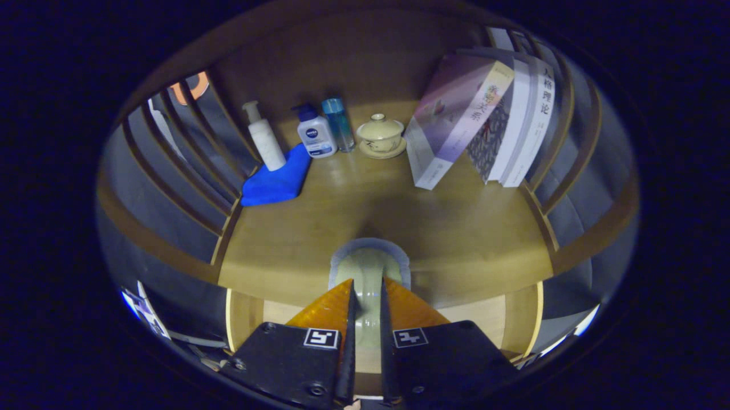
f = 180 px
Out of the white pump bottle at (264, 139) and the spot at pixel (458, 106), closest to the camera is the spot at pixel (458, 106).
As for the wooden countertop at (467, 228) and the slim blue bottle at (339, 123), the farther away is the slim blue bottle.
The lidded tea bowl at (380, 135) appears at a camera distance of 27.3 cm.
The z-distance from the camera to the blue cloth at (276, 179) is 30.2 cm.
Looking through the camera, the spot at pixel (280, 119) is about 29.8 cm away.
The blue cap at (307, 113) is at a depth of 26.2 cm.
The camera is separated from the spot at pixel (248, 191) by 29.2 cm.
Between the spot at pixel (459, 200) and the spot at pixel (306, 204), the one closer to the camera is the spot at pixel (459, 200).
